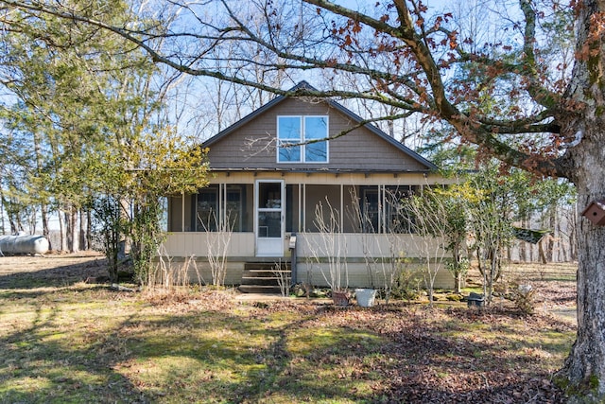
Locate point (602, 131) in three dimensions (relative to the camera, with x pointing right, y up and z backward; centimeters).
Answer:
(271, 63, -365)

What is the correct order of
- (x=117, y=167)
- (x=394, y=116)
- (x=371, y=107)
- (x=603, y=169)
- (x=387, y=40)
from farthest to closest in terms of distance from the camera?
(x=371, y=107), (x=117, y=167), (x=394, y=116), (x=387, y=40), (x=603, y=169)

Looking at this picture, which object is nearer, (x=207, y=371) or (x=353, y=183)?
(x=207, y=371)

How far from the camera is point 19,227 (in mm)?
32781

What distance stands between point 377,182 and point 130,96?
10.9 m

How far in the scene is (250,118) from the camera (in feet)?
44.8

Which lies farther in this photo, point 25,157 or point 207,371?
point 25,157

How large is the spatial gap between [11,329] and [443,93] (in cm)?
772

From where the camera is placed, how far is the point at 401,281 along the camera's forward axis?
9375mm

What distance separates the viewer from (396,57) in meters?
4.15

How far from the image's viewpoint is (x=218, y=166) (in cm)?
1365

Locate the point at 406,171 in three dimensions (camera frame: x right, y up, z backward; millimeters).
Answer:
(2898, 847, -11320)

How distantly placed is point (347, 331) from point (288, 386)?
2457mm

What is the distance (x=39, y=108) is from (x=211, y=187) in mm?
5265

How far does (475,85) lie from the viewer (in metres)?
4.97

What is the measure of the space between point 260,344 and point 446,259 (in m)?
6.77

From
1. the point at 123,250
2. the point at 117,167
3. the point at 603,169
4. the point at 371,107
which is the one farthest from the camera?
the point at 371,107

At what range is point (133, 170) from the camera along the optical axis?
403 inches

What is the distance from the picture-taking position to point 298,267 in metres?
11.6

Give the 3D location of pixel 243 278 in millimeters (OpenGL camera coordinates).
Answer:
(-1628, -2110, -11141)

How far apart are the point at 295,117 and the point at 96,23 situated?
31.2 feet

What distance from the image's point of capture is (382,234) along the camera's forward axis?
40.1ft

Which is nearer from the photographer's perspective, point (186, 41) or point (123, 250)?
point (186, 41)
